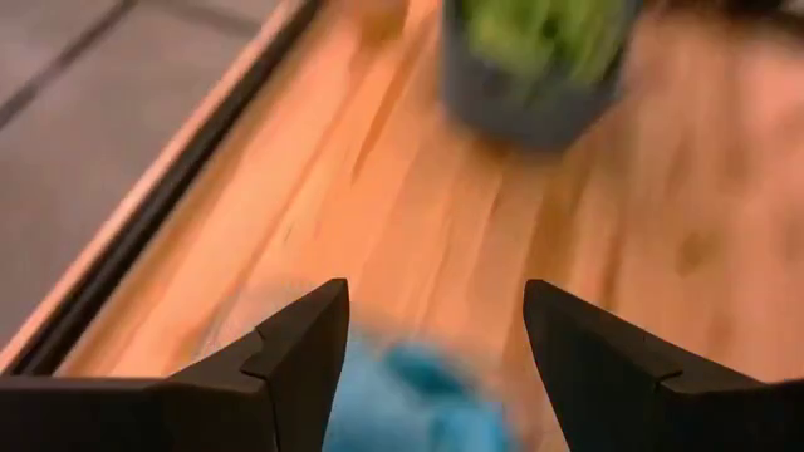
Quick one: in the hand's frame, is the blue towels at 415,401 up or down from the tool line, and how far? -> Move the gripper 5 in down.
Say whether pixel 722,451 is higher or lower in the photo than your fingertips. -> In the photo, pixel 722,451 appears lower than the fingertips.
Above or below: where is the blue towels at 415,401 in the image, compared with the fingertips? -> The blue towels at 415,401 appears below the fingertips in the image.
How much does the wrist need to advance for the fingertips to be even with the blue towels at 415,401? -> Still 4 in.
